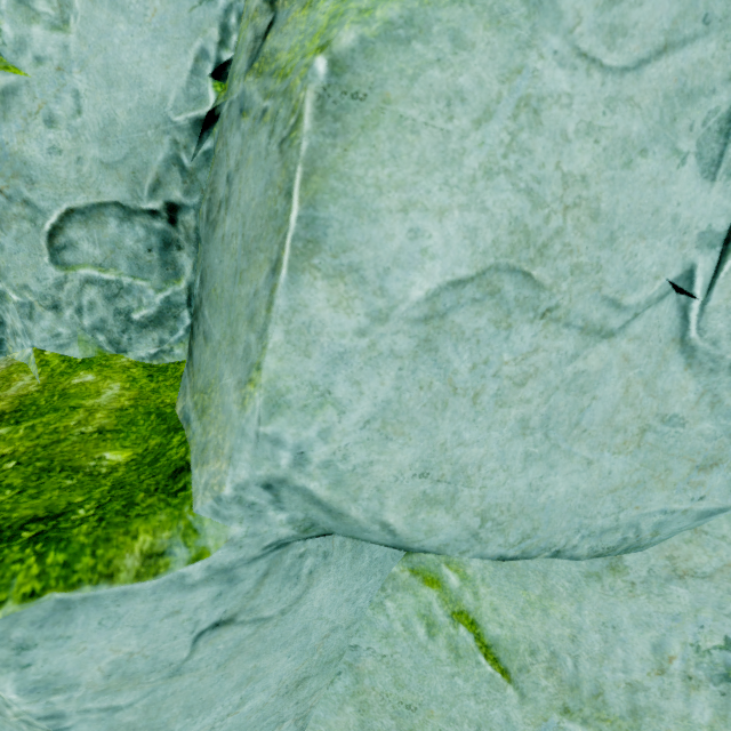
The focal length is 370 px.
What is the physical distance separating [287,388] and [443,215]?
337mm

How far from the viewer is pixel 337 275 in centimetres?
52

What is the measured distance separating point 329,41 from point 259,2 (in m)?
0.29

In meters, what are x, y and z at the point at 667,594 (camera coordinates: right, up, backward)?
(0.72, -0.55, -0.87)

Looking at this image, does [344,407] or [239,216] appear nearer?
[344,407]

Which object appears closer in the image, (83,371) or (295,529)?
(295,529)

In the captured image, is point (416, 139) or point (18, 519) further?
point (18, 519)

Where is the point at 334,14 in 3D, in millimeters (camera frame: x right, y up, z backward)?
(-44, 497, -517)

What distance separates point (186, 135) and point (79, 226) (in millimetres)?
338

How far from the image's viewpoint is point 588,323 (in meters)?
0.64

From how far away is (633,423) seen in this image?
714 millimetres

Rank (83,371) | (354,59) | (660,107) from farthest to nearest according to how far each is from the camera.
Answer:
(83,371), (660,107), (354,59)

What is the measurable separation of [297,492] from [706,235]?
82 centimetres

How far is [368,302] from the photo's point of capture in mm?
526

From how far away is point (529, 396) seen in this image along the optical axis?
0.65 metres

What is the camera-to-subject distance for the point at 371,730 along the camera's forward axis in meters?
1.01

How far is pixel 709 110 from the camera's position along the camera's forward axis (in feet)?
1.90

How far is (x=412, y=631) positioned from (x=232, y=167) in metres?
1.20

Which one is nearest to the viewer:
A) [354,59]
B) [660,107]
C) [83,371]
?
[354,59]

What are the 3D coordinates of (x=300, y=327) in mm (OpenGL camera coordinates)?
(-95, 56, -536)

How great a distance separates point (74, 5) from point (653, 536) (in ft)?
5.51

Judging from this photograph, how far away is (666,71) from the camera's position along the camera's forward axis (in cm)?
55

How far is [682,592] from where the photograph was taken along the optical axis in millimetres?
861
